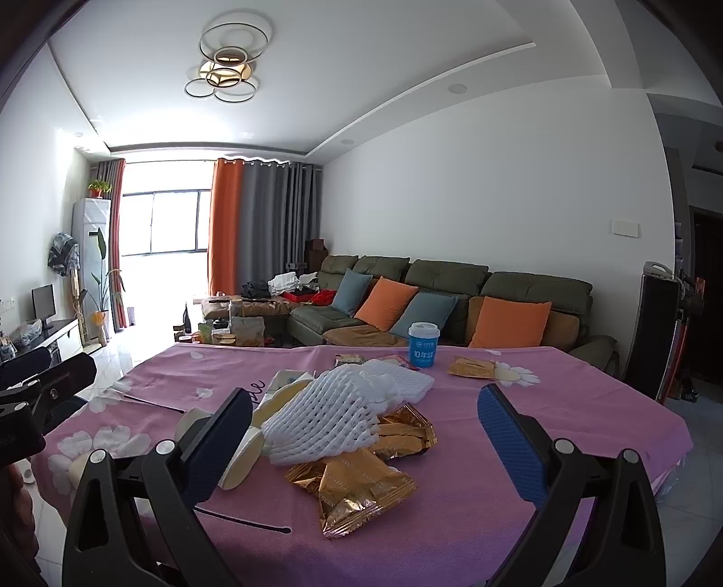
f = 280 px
Which of these is closer to the viewer: the point at x=364, y=196 or the point at x=298, y=448?
[A] the point at x=298, y=448 [B] the point at x=364, y=196
A
Order the point at x=501, y=278 and the point at x=378, y=125 by distance to the camera: which is closest?
[A] the point at x=378, y=125 [B] the point at x=501, y=278
B
Please tell me the depth of the point at x=466, y=379 as seen from the camera.
[A] 0.8 m [B] 0.4 m [C] 1.6 m
B
Looking at this photo, what's the depth of the point at x=286, y=316?
[A] 8.6 m [B] 2.5 m [C] 4.6 m [D] 15.8 m
B
How far does the camera sit from the point at x=416, y=313?
[A] 1.8 m [B] 3.7 m [C] 0.8 m [D] 0.4 m
A
